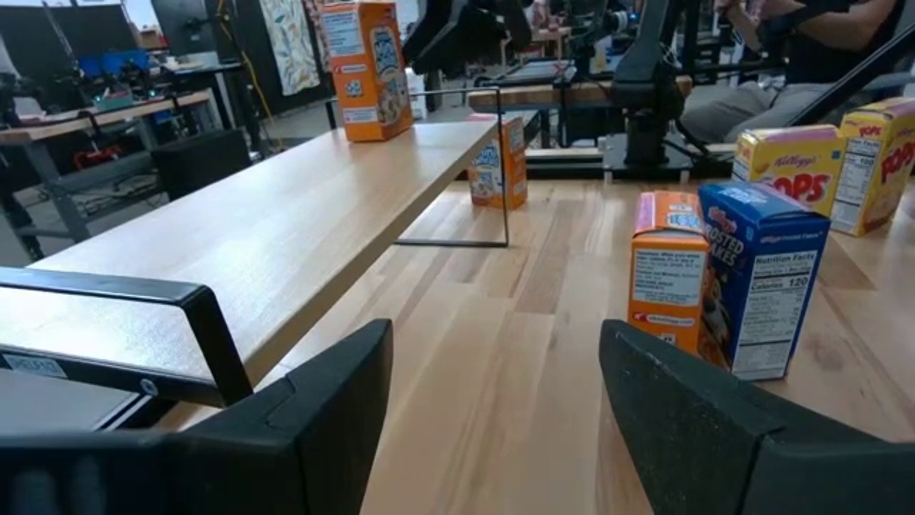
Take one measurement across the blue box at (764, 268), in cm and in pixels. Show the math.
Real size ≈ 12.9 cm
Edge pixels: (764, 184), (766, 378)
Size in pixels = √((766 - 764)² + (378 - 184)²) = 194 px
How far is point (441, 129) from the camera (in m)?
0.474
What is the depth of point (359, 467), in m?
0.083
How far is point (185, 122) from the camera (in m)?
3.474
